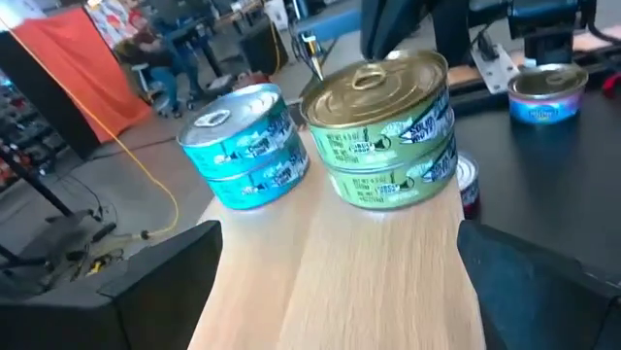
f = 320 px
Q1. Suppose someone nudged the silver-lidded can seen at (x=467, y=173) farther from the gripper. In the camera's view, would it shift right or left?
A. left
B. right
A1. B

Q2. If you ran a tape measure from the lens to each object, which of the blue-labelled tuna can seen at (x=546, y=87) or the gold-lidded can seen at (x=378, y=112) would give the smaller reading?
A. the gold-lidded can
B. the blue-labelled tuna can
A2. A

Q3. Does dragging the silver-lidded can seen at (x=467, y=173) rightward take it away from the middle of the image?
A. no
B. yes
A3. B

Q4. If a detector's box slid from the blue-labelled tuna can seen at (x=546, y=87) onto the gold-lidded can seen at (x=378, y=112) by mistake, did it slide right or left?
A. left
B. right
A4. A

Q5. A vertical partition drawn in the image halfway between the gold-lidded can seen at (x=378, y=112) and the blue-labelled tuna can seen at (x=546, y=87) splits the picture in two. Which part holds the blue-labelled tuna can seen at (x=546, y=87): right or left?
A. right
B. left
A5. A

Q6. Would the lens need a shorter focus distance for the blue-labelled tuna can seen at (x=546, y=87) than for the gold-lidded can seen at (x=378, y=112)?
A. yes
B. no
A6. B

